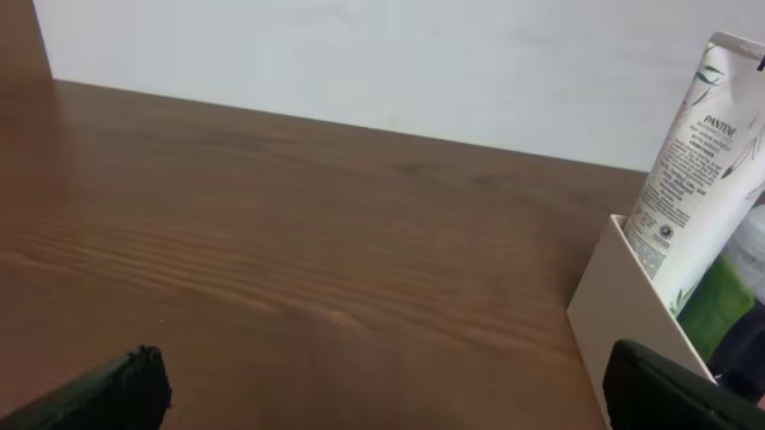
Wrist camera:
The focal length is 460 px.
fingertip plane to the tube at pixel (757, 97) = 154 mm.
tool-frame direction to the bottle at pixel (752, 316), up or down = Down.
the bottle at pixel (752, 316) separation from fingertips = 259 mm.
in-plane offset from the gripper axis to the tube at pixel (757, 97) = Right: 187 mm / up: 20 mm.
